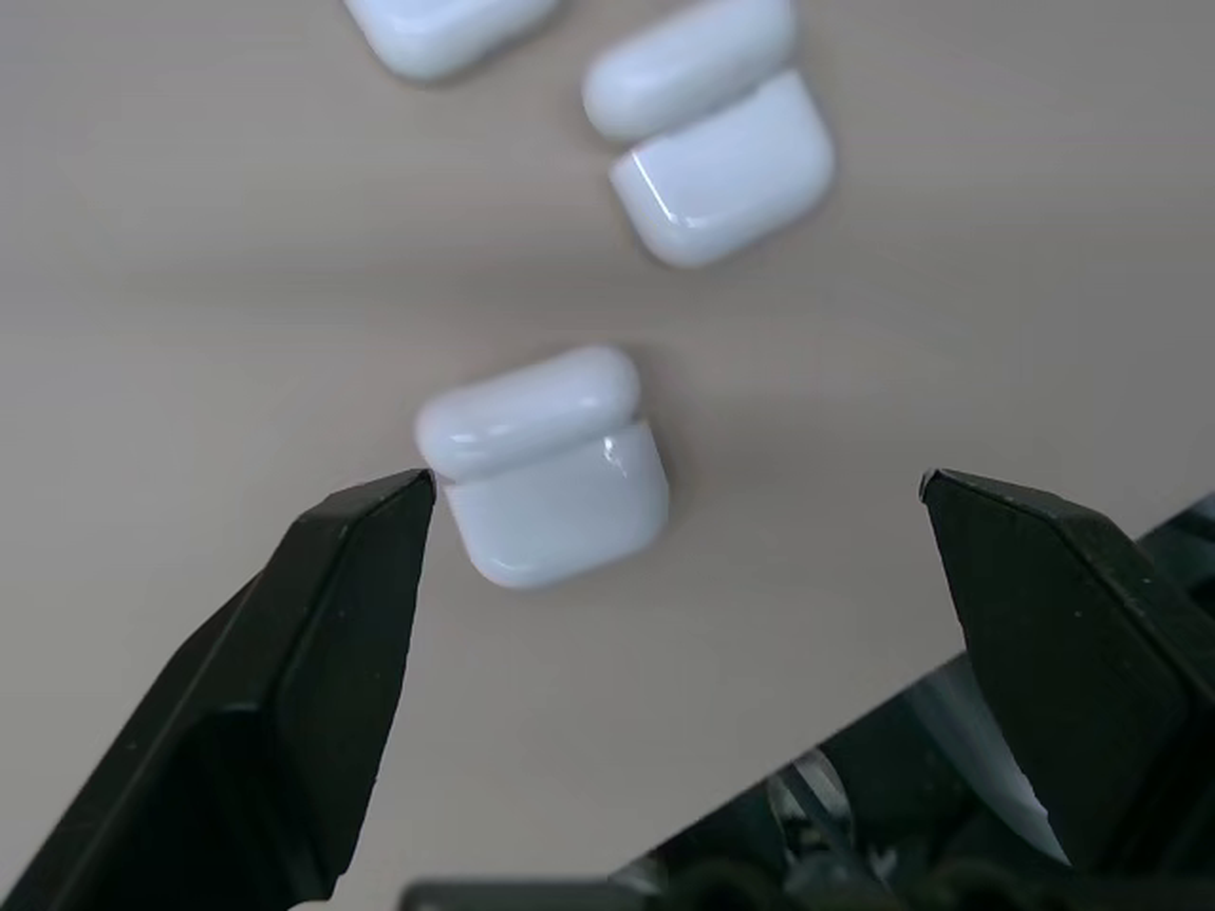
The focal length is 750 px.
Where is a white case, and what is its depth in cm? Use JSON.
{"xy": [547, 465], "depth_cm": 16.7}
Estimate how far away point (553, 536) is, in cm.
16.4
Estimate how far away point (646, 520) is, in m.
0.163
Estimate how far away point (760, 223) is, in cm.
16.3
